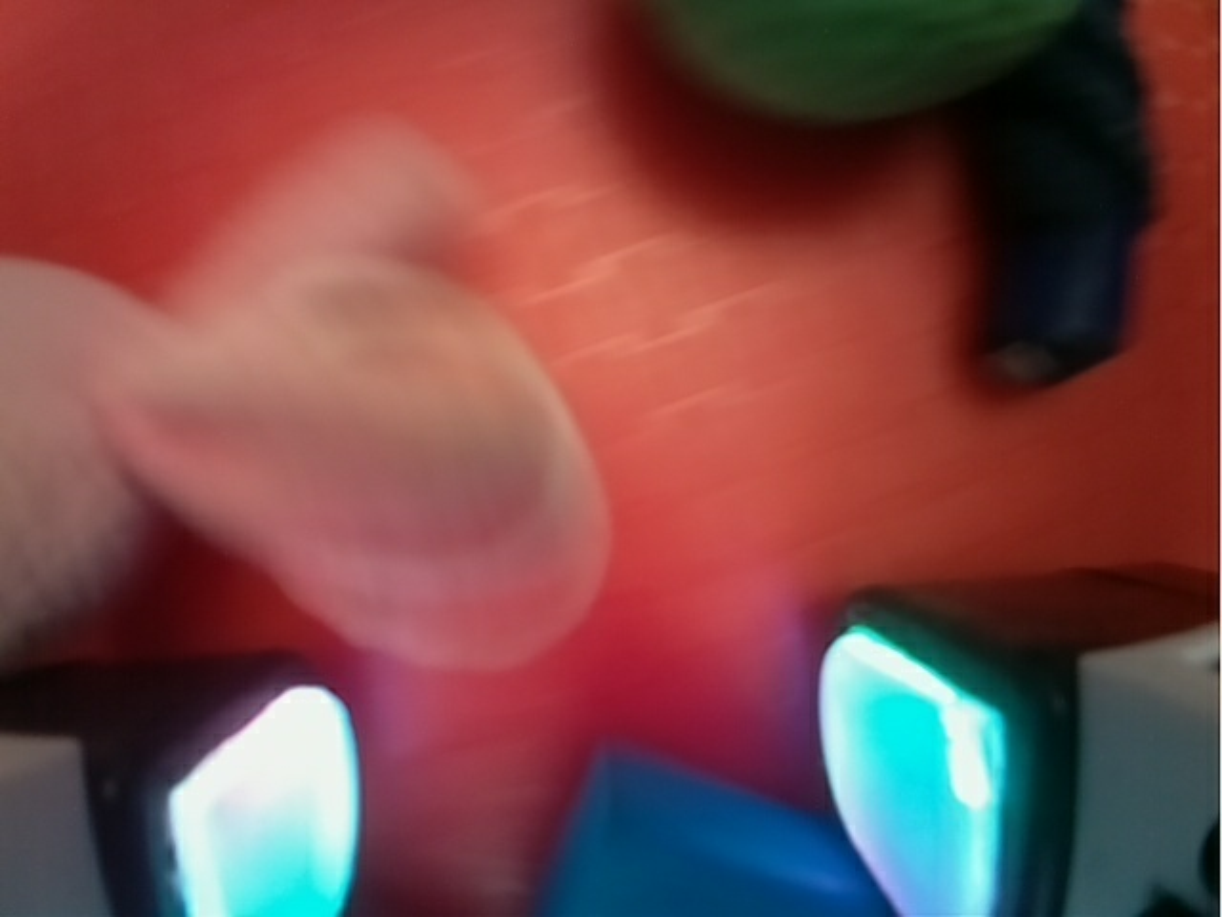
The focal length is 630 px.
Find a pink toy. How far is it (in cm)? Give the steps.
Location: (365, 461)
Endpoints: (304, 159), (304, 608)
Size in pixels = 608 - 159 = 449 px
Real size ≈ 4.8 cm
Depth = focal length × real size / size in pixels = 630 × 4.8 / 449 = 6.7 cm
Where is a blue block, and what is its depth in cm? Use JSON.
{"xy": [669, 849], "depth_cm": 6.9}
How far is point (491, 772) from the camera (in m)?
0.07
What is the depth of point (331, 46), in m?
0.06
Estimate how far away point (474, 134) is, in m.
0.07
